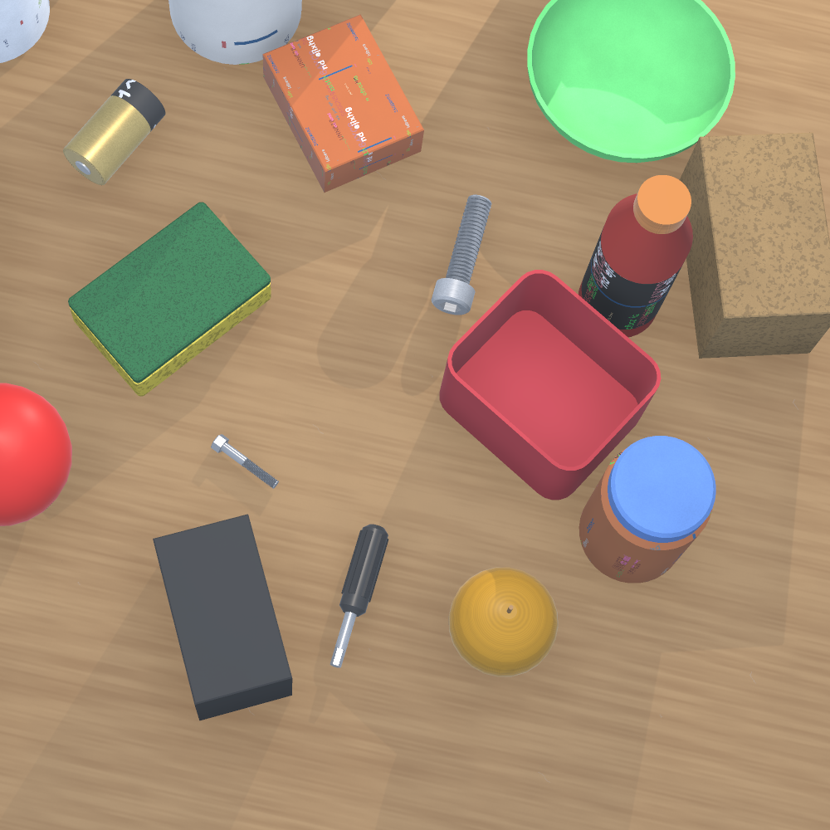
The vector from the box at x=223, y=617 to the battery at x=114, y=131 has a length of 31.9cm.
From the lens, the screwdriver at x=359, y=583 is about 106.1cm away.
By my estimate, the surface at x=160, y=246 is 110.3cm from the camera.
The distance between the lens and the box at x=223, y=617 is 100.8cm.
The distance separating the surface at x=818, y=554 and the bin at x=547, y=383 is roughly 19.4cm.
The screwdriver at x=359, y=583 lies at a distance from the surface at x=258, y=578 of about 7.2cm.
In this image, the depth of the battery at x=114, y=131 is roughly 112.5cm.
From the viewpoint of this photo, the bin at x=547, y=383 is 112.2cm away.
